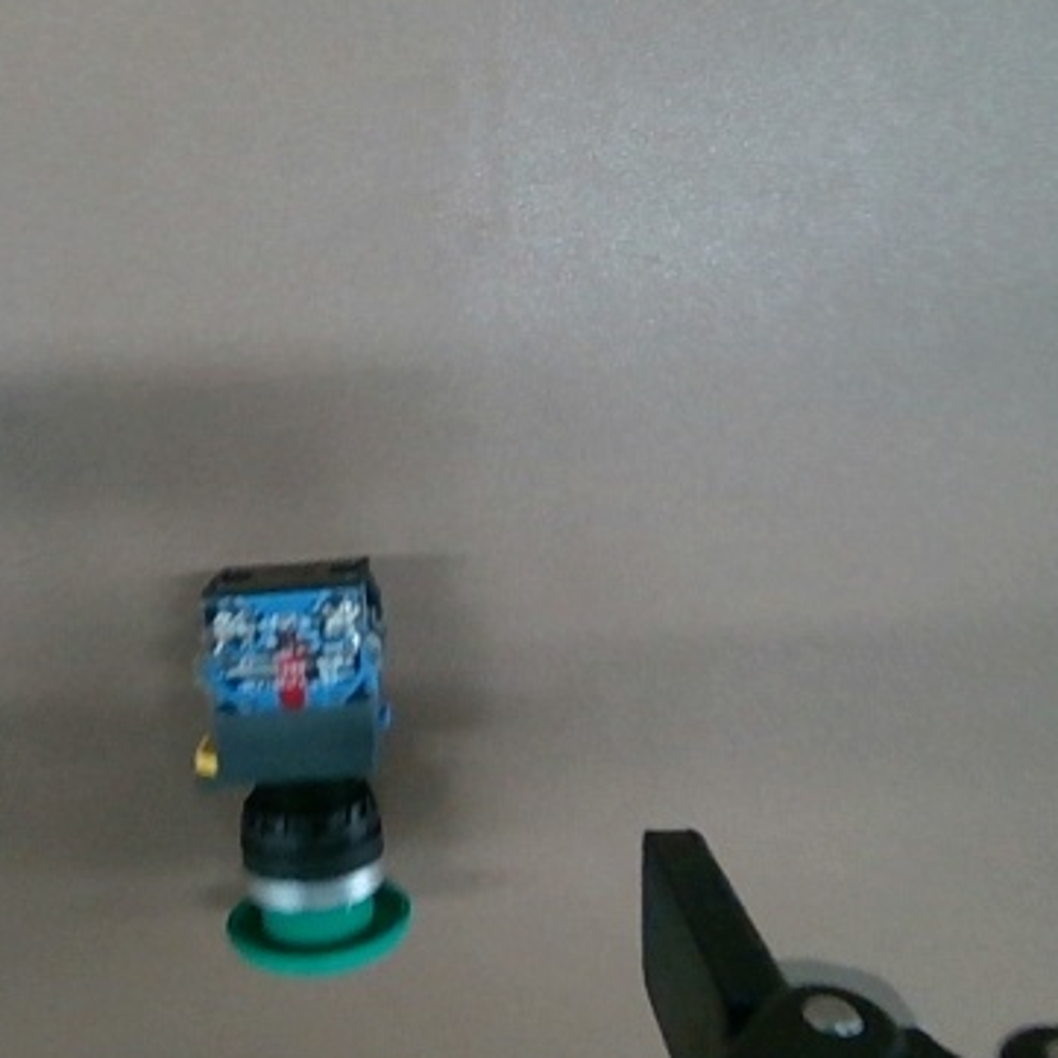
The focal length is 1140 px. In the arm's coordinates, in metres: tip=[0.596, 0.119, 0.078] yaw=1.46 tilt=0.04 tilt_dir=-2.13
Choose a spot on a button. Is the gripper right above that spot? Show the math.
Button: at (297, 745)
Going straight down, the gripper lands at: (336, 728)
Error right in the picture ~ -0.008 m
Error up in the picture ~ -0.003 m
Picture right, in the arm's axes = (cos(yaw), sin(yaw)) = (cos(1.46), sin(1.46)) = (0.111, 0.994)
Picture up, in the arm's axes = (-sin(yaw), cos(yaw)) = (-0.994, 0.111)
Move = error right * picture right + error up * picture up = -0.008 * (0.111, 0.994) + (-0.003) * (-0.994, 0.111) = (0.002, -0.008) m
Goal = tip + move = (0.596, 0.119) + (0.002, -0.008) = (0.598, 0.111) m
Distance to move = sqrt(0.002**2 + (-0.008)**2) = 0.008 m
Lined up (within 0.02 m)? 0.008 < 0.02, so yes
